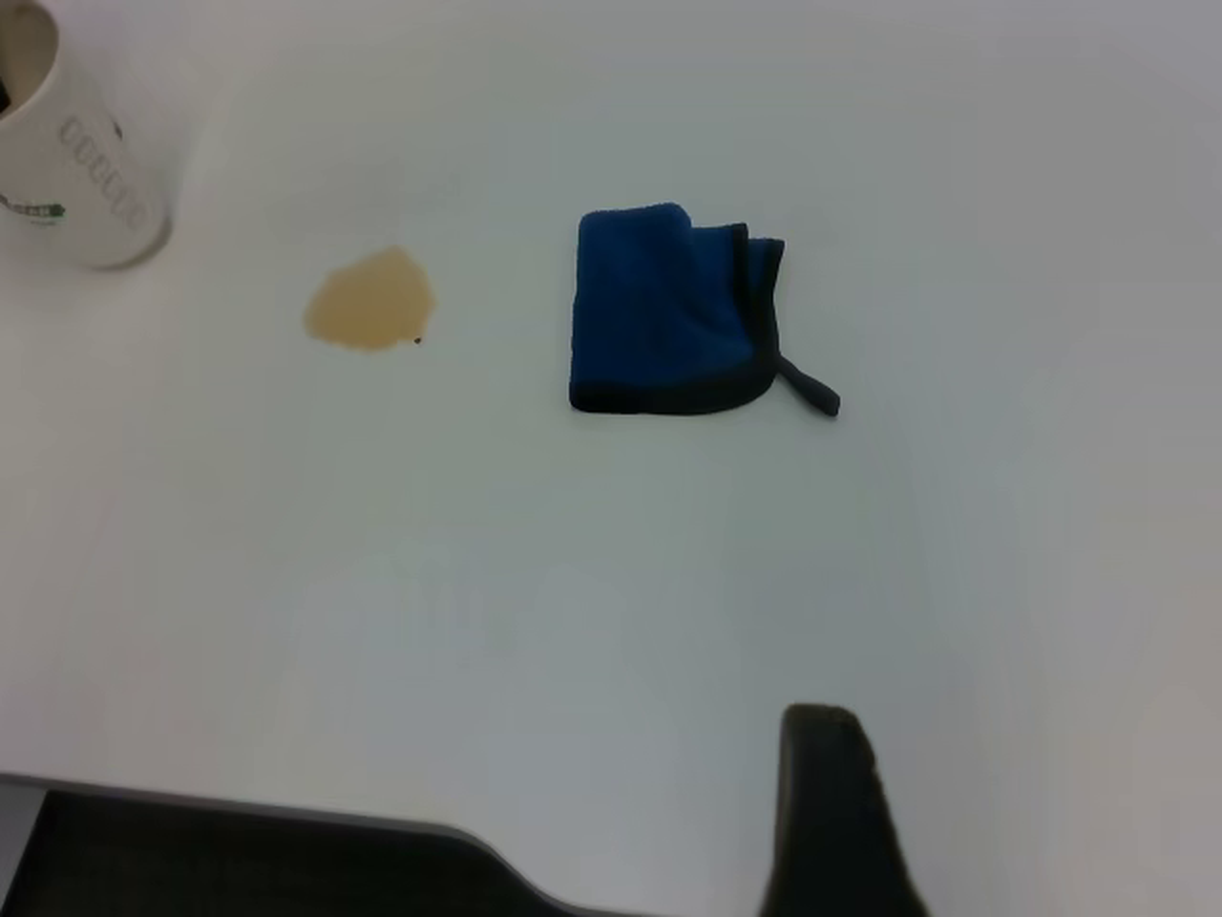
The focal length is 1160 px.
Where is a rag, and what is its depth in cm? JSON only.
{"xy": [659, 306], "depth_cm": 59.3}
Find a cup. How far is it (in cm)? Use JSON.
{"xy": [86, 182], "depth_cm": 57.5}
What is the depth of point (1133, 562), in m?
0.522
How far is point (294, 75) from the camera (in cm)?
71.1
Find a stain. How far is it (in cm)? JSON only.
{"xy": [371, 300], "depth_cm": 61.5}
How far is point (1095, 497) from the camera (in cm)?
54.0
